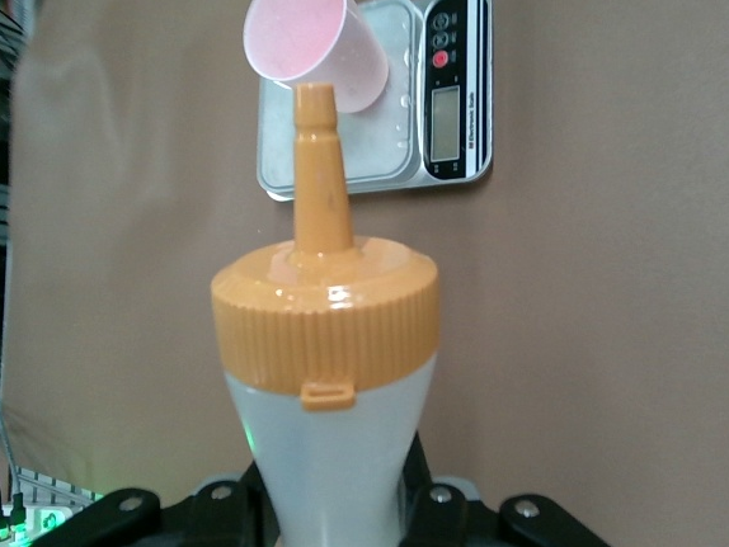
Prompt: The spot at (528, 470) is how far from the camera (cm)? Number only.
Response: 33.6

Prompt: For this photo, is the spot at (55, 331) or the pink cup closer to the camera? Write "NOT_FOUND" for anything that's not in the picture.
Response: pink cup

